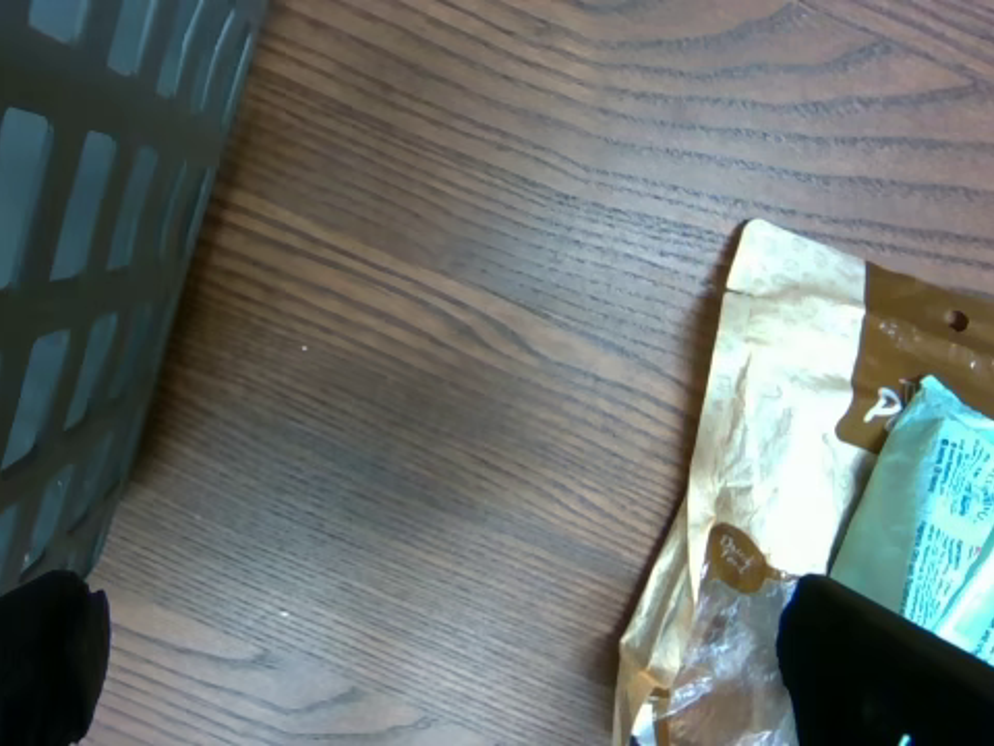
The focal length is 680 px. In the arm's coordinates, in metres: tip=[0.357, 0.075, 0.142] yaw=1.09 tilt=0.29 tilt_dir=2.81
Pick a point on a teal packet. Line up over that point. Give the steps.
Teal packet: at (959, 541)
Where the gripper would land: (437, 401)
Offset right in the image ≈ 0.152 m
Offset up in the image ≈ -0.028 m
Image right, in the arm's axes = (cos(yaw), sin(yaw)) = (cos(1.09), sin(1.09)) = (0.462, 0.887)
Image up, in the arm's axes = (-sin(yaw), cos(yaw)) = (-0.887, 0.462)
Move = offset right × image right + offset up × image up = 0.152 × (0.462, 0.887) + (-0.028) × (-0.887, 0.462) = (0.095, 0.122) m
New position = tip + move = (0.357, 0.075) + (0.095, 0.122) = (0.452, 0.197) m
Distance to move = √(0.095² + 0.122²) = 0.155 m
Lined up before moving (within 0.02 m)? 0.155 ≥ 0.02, so no
